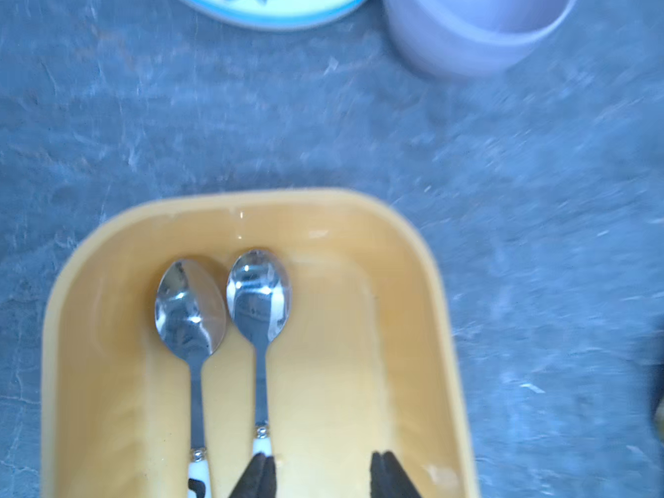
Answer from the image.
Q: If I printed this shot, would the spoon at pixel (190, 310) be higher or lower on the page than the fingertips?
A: higher
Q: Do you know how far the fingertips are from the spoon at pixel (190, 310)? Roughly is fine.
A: 12 centimeters
